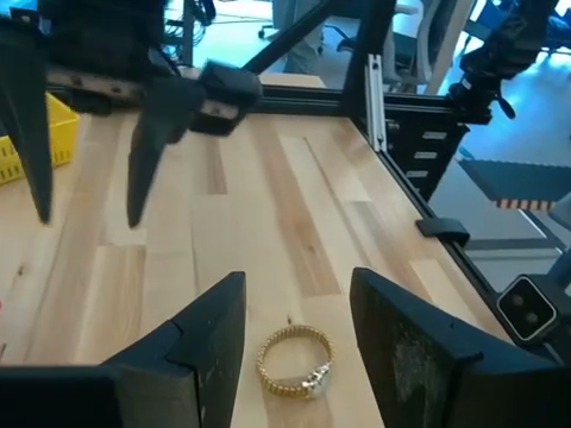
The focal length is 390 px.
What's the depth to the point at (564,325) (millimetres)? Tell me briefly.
Its depth is about 315 mm.
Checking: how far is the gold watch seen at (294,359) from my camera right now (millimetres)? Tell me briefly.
Somewhere near 298 mm.
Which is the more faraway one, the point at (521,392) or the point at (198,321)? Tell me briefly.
Probably the point at (198,321).
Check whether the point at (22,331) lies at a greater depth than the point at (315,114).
no
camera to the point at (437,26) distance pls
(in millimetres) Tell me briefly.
About 2044 mm.
